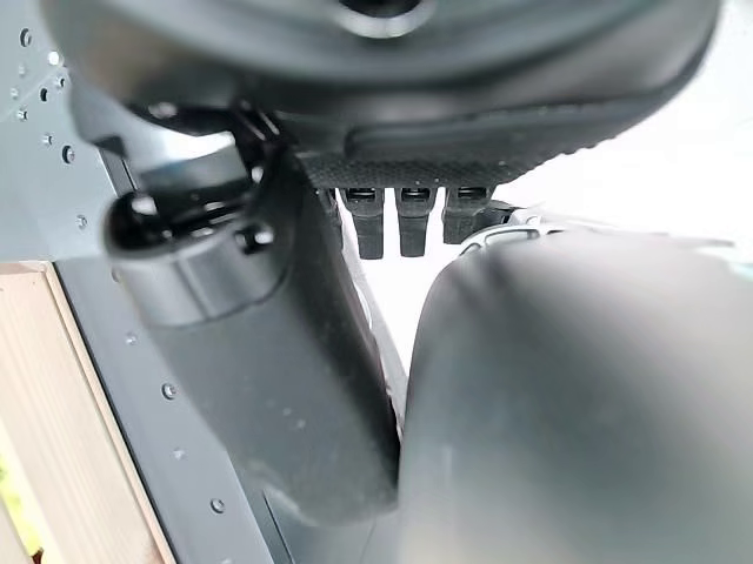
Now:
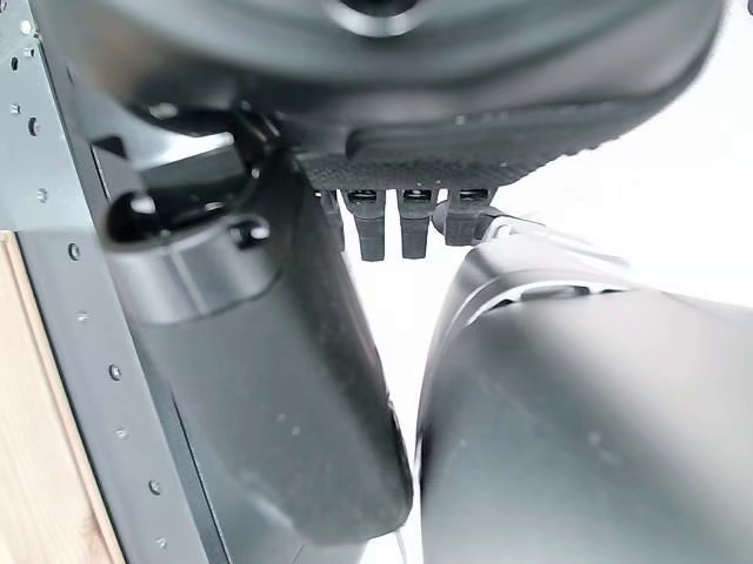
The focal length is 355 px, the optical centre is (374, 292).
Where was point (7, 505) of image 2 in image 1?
[66, 542]
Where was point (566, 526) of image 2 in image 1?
out of view
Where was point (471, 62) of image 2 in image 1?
on the gripper
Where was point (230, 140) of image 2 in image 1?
on the gripper
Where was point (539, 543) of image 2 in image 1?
out of view
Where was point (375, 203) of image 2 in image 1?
on the gripper
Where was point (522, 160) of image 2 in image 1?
on the gripper
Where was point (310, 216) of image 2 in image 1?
on the gripper
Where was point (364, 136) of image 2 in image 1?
on the gripper
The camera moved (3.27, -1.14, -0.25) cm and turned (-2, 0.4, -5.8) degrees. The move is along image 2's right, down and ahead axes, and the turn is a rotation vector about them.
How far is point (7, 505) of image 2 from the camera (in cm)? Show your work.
Same point in image 1: (66, 542)
Lens distortion: too large to triangulate
Depth ≈ 25.2 cm
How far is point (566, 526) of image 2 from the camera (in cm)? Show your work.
Same point in image 1: out of view, so can't triangulate
Depth ≈ 6.0 cm
